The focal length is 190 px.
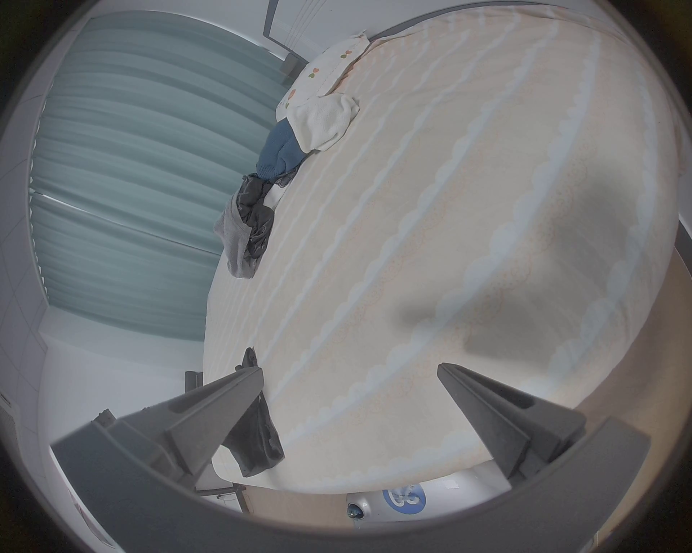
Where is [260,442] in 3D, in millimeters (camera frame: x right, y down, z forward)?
(-154, 299, 252)

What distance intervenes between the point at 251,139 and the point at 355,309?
1593mm

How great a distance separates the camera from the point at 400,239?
163mm

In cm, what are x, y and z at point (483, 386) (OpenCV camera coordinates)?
(5.4, 4.3, 5.7)

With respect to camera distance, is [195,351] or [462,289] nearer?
[462,289]

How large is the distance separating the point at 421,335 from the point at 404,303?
29mm

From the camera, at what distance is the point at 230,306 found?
0.61m

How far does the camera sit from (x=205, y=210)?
1287mm

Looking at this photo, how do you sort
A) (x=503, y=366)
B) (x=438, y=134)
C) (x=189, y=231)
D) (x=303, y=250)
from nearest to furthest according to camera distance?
(x=503, y=366) → (x=438, y=134) → (x=303, y=250) → (x=189, y=231)

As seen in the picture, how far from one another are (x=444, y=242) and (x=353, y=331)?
115mm

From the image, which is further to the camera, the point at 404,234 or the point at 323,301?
the point at 323,301

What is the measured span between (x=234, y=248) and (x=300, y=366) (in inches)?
13.17

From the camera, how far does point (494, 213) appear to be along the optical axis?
106 mm

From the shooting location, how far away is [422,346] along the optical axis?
127mm

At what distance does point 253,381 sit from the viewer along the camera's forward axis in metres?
0.08

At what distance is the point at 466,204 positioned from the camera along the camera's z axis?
124 mm

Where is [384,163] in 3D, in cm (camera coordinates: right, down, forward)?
(4.7, -13.7, 20.1)

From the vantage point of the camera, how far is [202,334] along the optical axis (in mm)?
2145

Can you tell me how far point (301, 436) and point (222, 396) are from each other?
0.21 metres

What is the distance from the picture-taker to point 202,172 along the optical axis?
1.10 m

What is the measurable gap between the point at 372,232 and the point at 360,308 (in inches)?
3.12

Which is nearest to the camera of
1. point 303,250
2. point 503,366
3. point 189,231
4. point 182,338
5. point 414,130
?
point 503,366
